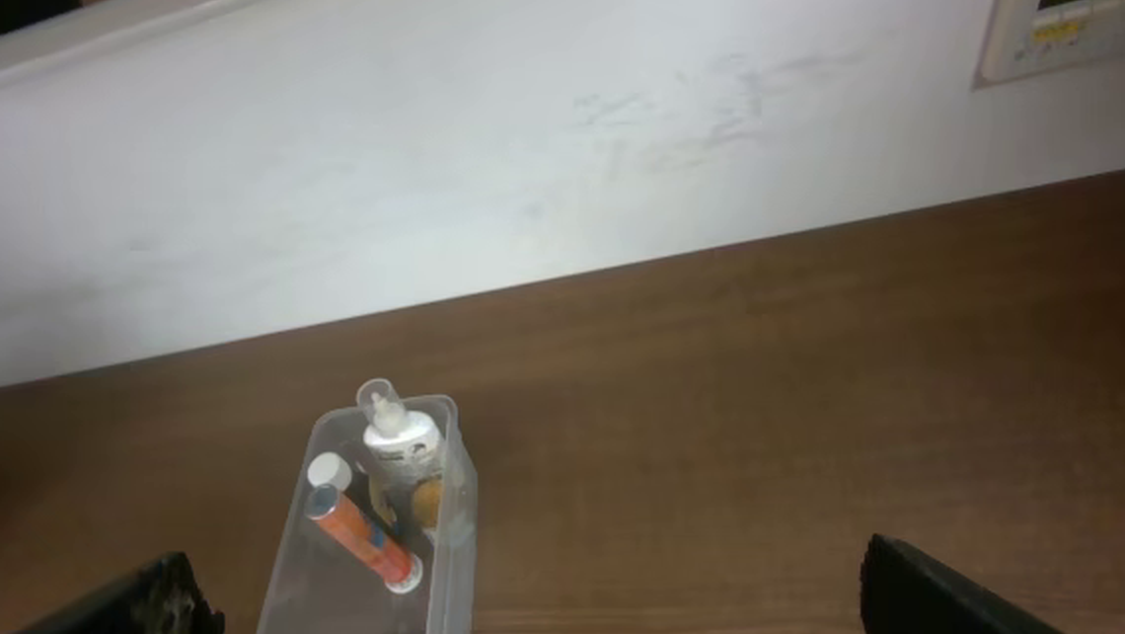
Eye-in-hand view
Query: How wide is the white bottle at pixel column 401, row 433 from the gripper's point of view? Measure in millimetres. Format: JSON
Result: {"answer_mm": 56}
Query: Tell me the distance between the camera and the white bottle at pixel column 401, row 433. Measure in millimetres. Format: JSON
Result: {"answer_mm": 527}
